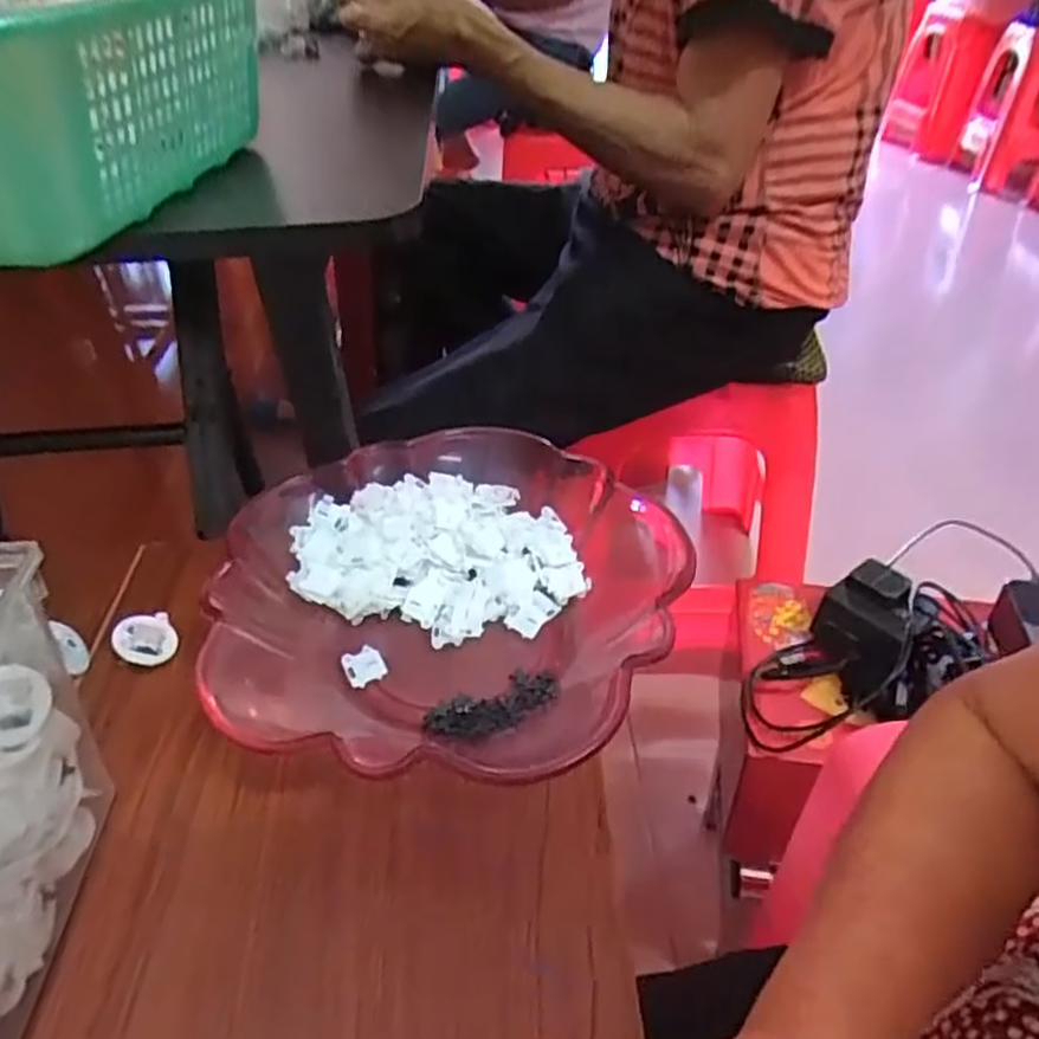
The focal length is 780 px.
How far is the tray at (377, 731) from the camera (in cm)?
43.0
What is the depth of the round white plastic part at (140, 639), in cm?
44.2
